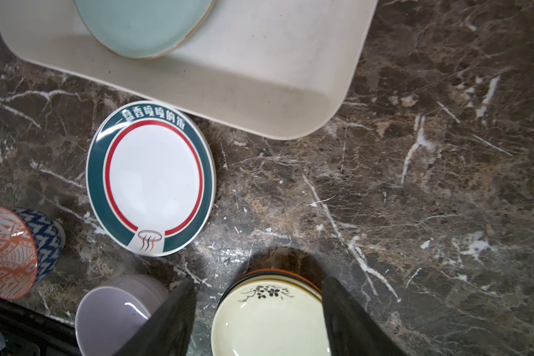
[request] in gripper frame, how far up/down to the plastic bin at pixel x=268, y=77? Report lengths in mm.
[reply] 79 mm up.
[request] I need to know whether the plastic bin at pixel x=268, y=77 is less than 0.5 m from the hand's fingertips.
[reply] Yep.
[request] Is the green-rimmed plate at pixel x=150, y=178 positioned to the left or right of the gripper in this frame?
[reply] Left.
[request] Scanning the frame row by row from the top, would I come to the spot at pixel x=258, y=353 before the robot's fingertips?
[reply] Nope.
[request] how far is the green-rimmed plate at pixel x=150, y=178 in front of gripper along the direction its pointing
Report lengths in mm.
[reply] 176 mm.
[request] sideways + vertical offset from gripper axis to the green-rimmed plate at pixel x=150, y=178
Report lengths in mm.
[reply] 142 mm left, 35 mm down.
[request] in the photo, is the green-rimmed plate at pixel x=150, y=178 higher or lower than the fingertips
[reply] Higher.
